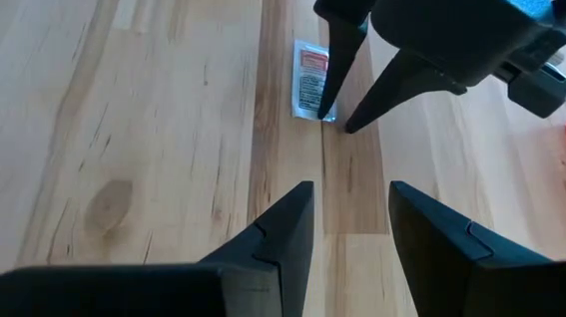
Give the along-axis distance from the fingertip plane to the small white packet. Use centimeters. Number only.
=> 14.7
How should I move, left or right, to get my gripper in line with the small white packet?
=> left
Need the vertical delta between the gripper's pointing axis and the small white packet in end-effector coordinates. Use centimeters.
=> up: 3.0
